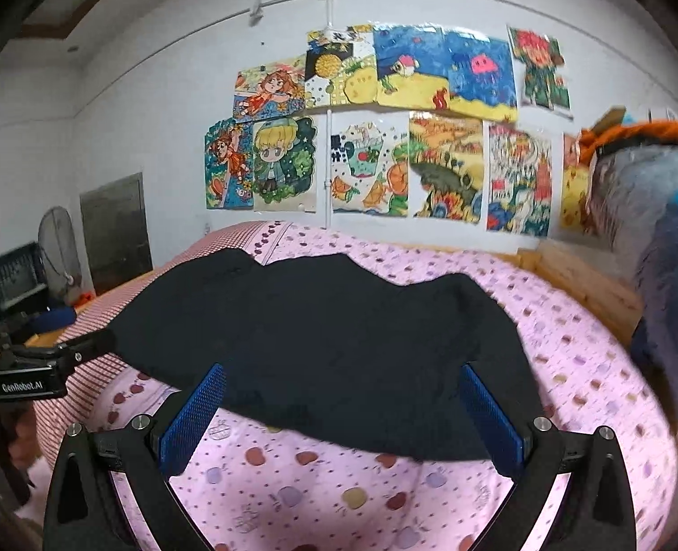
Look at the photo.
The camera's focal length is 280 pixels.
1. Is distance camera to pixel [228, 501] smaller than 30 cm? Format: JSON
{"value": true}
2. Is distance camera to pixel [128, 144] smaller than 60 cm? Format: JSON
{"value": false}
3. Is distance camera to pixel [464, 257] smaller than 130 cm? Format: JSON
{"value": true}
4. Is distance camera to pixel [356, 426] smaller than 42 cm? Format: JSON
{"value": true}
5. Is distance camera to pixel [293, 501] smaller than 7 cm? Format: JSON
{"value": false}
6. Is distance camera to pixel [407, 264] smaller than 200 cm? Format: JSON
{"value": true}
